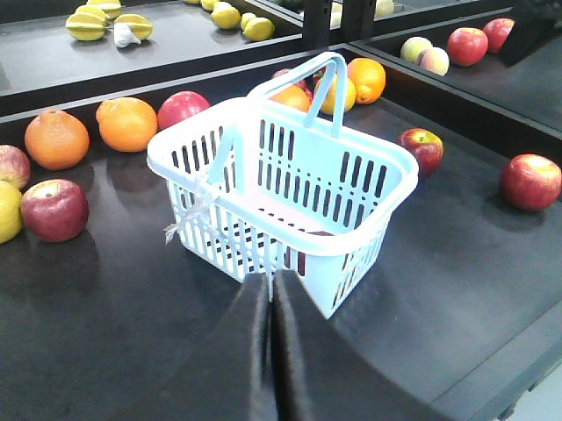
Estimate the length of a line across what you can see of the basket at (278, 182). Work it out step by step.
Actual span: about 28.8 cm
Endpoints: (222, 102), (352, 287)
Span in pixels = sqrt((352 - 222)^2 + (287 - 102)^2) = 226 px
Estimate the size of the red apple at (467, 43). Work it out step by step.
Actual span: about 9.4 cm
Endpoints: (467, 27), (467, 66)
Span in pixels = 66 - 27 = 39 px
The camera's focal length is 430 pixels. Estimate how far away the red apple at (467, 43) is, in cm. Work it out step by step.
Distance from the camera = focal length * actual span / span in pixels = 430 * 9.4 / 39 = 103.6 cm
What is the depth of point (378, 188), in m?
0.539
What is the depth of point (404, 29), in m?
1.232
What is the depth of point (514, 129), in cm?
74.4
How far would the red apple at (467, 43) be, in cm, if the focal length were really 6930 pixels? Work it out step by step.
Distance from the camera = focal length * actual span / span in pixels = 6930 * 9.4 / 39 = 1670.3 cm
